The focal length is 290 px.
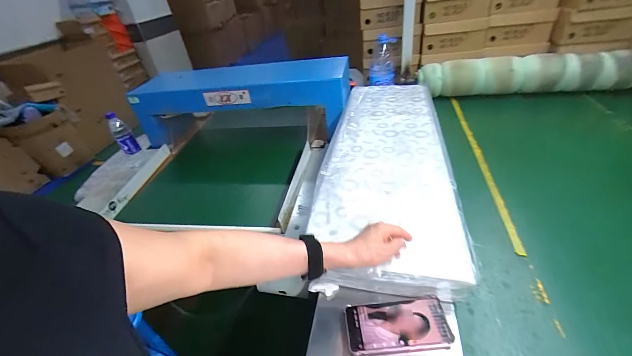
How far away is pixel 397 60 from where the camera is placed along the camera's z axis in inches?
52.40

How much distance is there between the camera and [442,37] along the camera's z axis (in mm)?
1333

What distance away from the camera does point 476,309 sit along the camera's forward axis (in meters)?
0.524

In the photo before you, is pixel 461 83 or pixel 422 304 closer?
pixel 422 304

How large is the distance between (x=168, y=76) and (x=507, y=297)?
1346 millimetres

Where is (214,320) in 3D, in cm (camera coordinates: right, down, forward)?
(-22.3, 31.4, 64.1)

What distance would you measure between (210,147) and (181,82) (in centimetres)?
35.7

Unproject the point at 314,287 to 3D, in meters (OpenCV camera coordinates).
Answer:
(-0.003, 0.205, 0.545)

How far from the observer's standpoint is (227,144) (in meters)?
1.420

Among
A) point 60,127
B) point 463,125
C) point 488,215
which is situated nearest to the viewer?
point 488,215

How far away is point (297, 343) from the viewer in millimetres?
634

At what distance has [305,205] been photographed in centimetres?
84.3

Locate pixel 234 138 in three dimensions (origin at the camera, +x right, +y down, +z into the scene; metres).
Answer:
(-0.389, -0.188, 1.387)

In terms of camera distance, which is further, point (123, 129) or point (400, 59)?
point (400, 59)

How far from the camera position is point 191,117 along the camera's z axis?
147.3 centimetres

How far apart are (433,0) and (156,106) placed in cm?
131.0

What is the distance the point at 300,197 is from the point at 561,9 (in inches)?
51.67

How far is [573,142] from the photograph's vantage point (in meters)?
1.019

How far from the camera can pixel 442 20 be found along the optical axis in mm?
1313

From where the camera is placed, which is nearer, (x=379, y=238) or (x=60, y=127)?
(x=379, y=238)

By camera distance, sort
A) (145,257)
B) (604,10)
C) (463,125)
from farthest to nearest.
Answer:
1. (604,10)
2. (463,125)
3. (145,257)

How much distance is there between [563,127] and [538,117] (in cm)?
10.2

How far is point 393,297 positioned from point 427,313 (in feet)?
0.213
